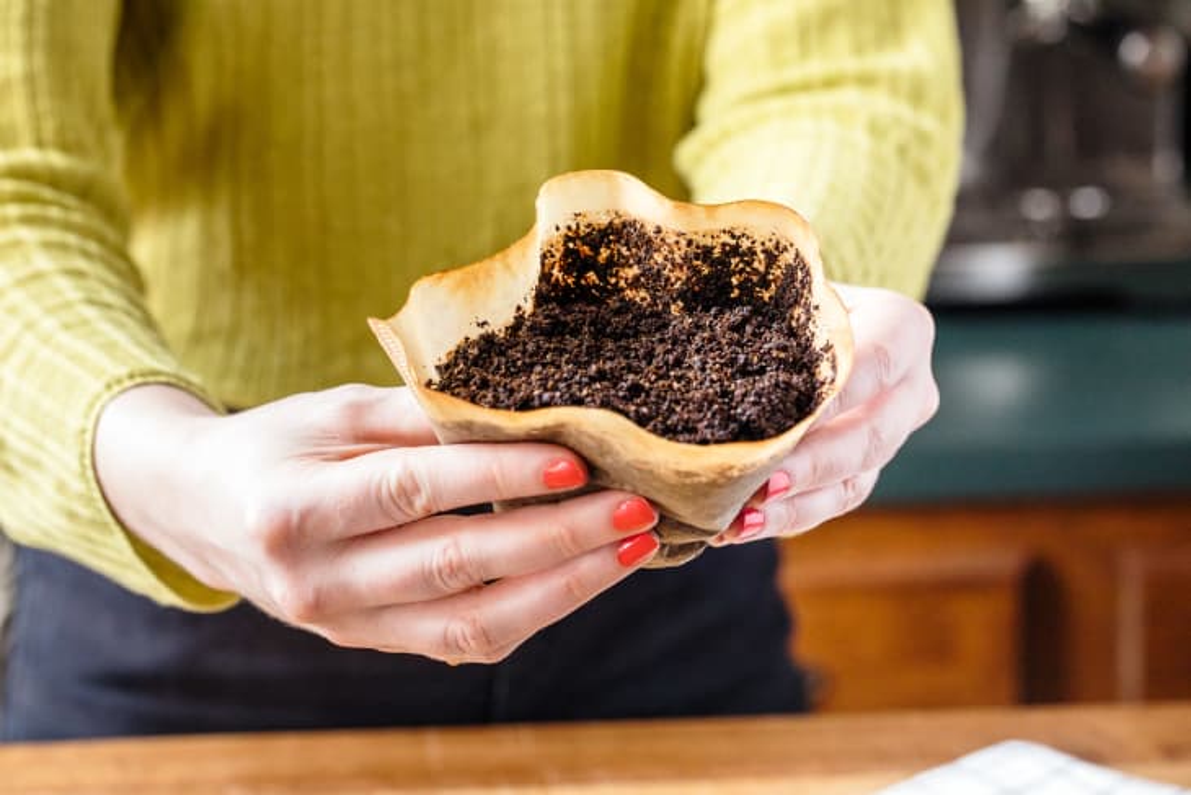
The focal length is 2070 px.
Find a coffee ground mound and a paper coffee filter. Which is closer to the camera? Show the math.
Coffee ground mound: pixel (656, 333), depth ≈ 63.5 cm
Paper coffee filter: pixel (597, 430), depth ≈ 57.5 cm
Comparison: 57.5 < 63.5
Closer to the camera: paper coffee filter
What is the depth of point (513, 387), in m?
0.604
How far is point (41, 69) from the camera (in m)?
0.796
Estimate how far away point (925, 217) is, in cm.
84.3
